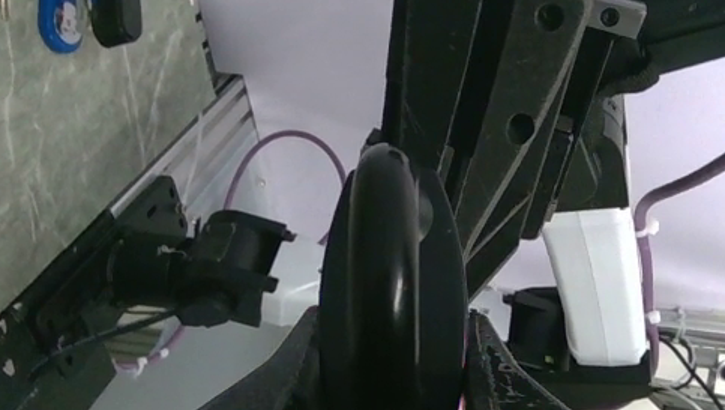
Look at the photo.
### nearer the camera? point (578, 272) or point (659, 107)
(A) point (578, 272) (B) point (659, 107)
(A)

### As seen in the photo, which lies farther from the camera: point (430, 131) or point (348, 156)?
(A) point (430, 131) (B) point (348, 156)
(B)

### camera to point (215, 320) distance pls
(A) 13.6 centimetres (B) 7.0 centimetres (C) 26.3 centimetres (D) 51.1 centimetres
(D)

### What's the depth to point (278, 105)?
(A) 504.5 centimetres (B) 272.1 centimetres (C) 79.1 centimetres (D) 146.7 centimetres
(C)

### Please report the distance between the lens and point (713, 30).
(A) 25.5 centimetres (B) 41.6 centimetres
(A)

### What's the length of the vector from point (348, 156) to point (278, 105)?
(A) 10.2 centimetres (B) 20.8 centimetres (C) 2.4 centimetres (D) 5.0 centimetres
(A)

